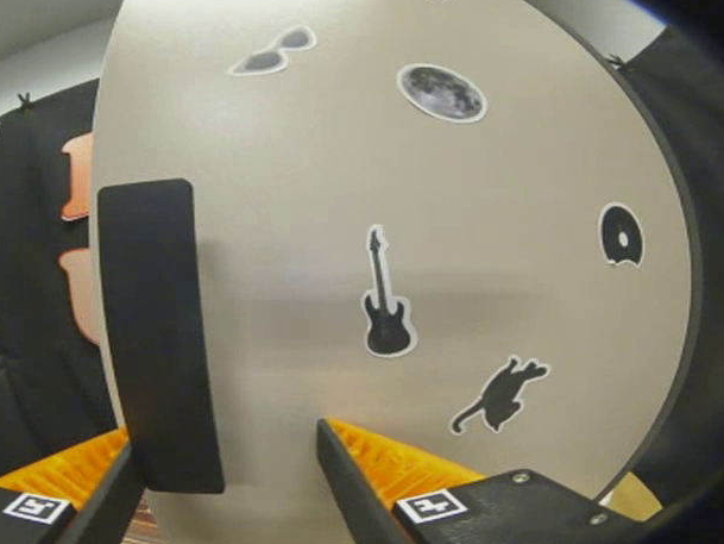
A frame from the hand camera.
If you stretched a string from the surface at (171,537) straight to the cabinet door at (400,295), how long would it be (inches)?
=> 7.1 inches
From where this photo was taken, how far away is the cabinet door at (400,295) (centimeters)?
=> 15.8 centimeters
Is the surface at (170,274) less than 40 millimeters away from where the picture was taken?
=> no
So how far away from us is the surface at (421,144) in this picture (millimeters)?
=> 163 millimeters
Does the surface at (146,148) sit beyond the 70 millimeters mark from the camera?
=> yes
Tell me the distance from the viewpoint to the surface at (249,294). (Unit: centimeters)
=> 14.6 centimeters
